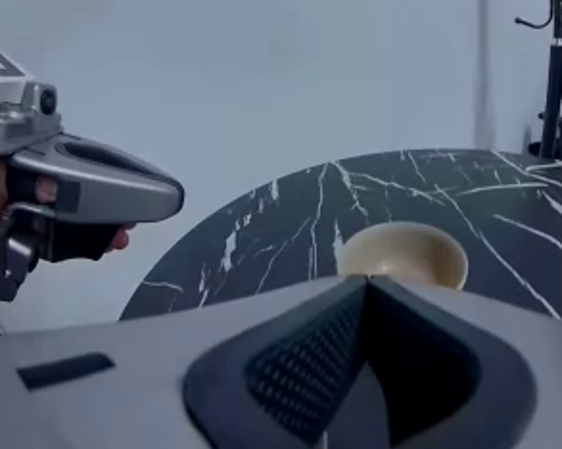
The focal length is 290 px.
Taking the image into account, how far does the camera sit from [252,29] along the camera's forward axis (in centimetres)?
61.8

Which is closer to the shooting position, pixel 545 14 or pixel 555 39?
pixel 555 39

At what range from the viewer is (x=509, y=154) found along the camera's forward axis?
488 mm

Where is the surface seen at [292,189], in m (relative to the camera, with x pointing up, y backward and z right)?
(0.064, -0.535, 0.020)

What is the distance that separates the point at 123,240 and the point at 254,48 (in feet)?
1.999

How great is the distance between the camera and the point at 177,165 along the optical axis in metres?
0.749

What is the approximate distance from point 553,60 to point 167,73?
43.59 inches

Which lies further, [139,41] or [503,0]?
[503,0]

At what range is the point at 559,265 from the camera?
23.8 centimetres

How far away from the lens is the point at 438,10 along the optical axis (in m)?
0.668

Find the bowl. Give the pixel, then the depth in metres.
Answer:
[403,252], 0.298 metres

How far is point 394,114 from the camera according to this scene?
0.825 m

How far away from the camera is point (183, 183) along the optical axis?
774 millimetres

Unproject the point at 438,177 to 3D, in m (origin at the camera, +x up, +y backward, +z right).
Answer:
(0.077, -0.475, 0.287)

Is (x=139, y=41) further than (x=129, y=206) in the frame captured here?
Yes

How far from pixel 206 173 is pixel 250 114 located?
0.195m

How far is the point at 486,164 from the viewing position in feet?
1.561

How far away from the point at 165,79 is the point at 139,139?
0.158 metres
